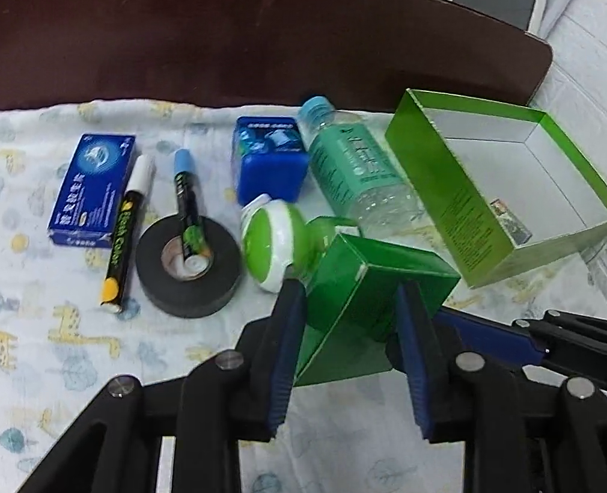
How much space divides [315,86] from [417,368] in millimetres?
324

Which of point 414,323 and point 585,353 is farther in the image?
point 585,353

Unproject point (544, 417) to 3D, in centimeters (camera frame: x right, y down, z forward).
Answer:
(5.1, 4.1, 6.3)

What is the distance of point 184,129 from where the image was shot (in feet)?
1.08

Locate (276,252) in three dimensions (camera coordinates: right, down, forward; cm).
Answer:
(-1.6, 0.4, 22.3)

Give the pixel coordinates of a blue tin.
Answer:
(273, 160)

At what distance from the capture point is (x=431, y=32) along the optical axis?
31.7 cm

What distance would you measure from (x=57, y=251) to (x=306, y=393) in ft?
0.68

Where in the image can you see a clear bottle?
[363,172]

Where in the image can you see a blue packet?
[92,190]

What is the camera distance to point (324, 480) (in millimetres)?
193

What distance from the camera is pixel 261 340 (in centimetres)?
9.7

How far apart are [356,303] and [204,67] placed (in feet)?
0.89

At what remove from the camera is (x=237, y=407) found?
0.08m

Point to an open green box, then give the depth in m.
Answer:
[477,190], 0.279 m

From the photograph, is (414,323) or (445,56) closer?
(414,323)

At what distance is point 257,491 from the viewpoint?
0.597 ft

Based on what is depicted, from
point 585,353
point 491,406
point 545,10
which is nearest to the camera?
point 491,406

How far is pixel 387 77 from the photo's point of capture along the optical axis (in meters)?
0.36

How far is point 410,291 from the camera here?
11.4 cm

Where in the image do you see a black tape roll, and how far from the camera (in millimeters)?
(189, 269), 218 millimeters

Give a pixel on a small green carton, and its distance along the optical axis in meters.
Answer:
(375, 293), 0.119 meters

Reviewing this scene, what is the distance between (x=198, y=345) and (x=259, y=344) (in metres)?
0.15
